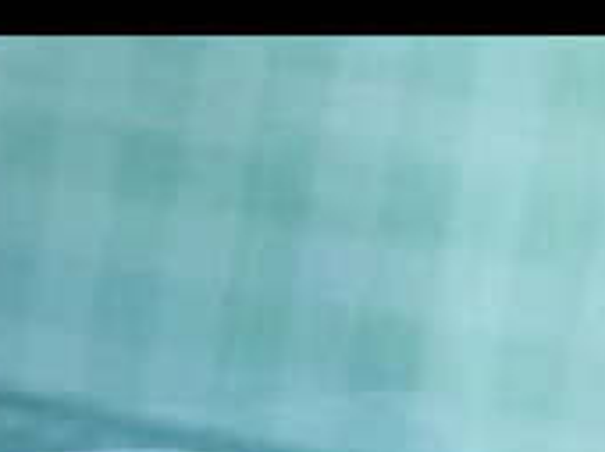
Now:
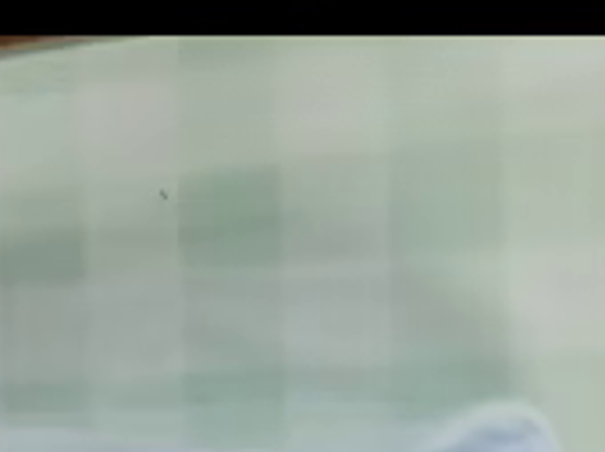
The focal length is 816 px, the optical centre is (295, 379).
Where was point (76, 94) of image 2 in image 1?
out of view
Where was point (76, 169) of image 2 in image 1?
out of view
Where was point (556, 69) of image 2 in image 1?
out of view
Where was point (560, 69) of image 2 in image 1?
out of view
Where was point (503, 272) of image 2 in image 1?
out of view
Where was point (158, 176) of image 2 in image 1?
out of view
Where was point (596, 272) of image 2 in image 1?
out of view
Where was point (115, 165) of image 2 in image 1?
out of view
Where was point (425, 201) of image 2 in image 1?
out of view
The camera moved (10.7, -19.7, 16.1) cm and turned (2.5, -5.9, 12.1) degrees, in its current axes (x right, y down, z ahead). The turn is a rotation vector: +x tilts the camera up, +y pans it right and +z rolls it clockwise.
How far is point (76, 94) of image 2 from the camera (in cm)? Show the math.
Match in image 1: out of view, so can't triangulate
Depth by eye: about 33.0 cm
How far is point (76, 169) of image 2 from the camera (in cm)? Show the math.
Match in image 1: out of view, so can't triangulate
Depth by eye: about 32.8 cm
